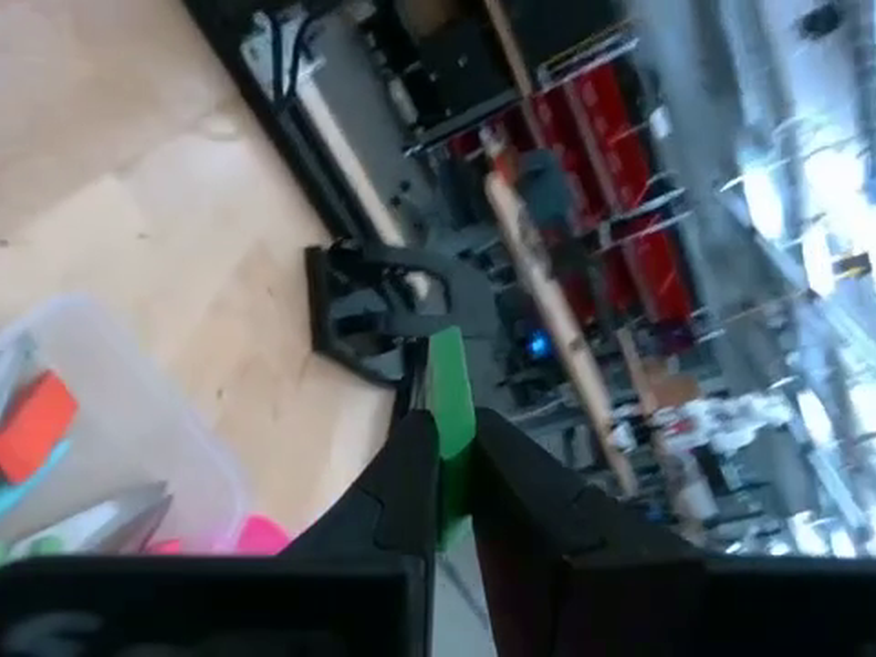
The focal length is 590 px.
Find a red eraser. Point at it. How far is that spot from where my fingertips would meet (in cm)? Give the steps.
Where the fingertips would meet: at (446, 433), depth ≈ 10.9 cm
Red eraser: at (44, 409), depth ≈ 23.0 cm
Forward = object depth − fingertip depth = 23.0 − 10.9 = 12.1 cm
Right of the fingertips ≈ -14.6 cm
Down from the fingertips ≈ 1.2 cm
Straight-line distance = √(forward² + right² + down²) = √(12.1² + (-14.6)² + 1.2²) = 19.0 cm
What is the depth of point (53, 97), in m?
0.312
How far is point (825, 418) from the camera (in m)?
4.353
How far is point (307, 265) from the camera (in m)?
0.498
